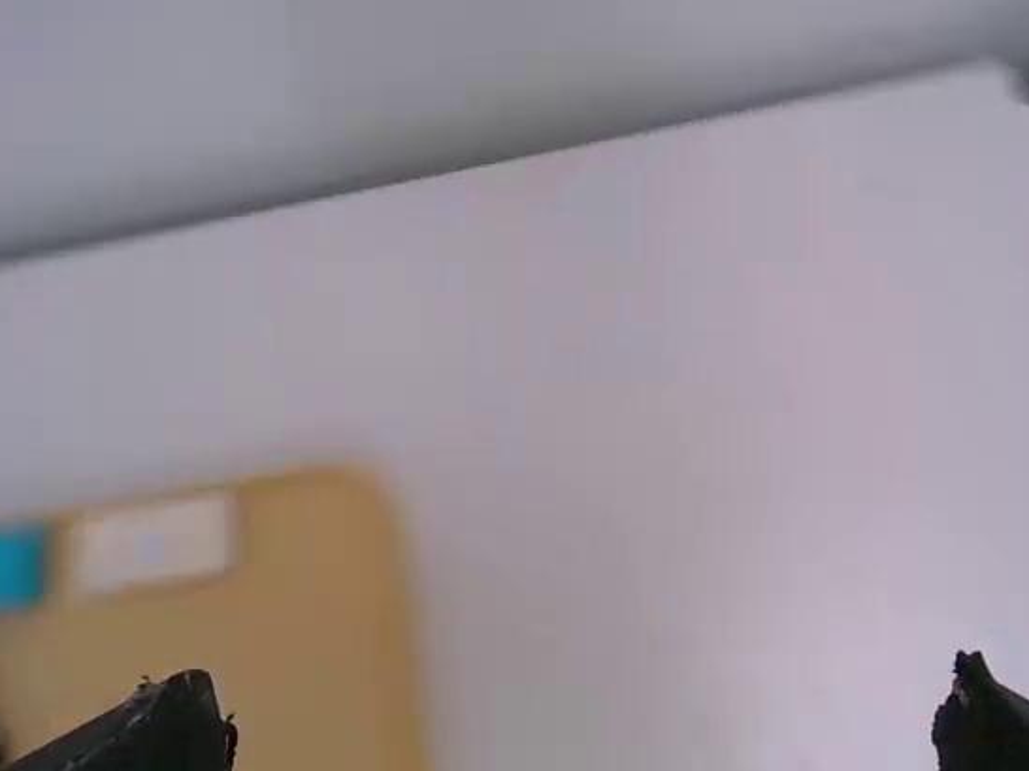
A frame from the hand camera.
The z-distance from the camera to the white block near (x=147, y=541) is 0.306 m.
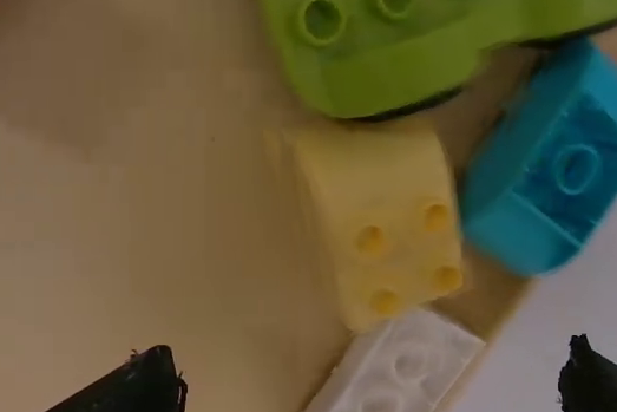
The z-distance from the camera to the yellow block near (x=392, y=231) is 0.105 m.
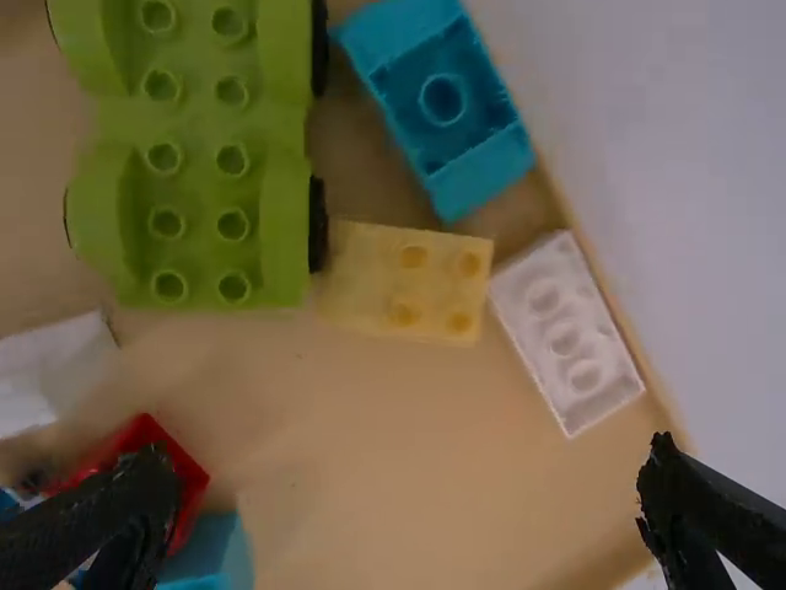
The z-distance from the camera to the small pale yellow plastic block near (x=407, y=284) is 0.135 m.
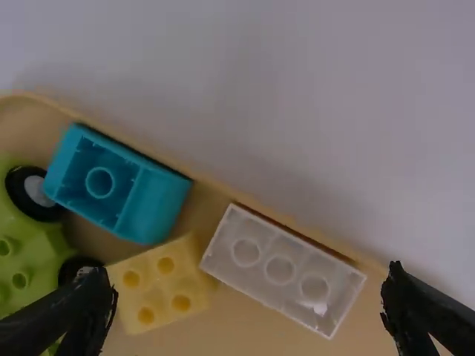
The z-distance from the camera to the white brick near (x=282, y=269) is 0.123 m.
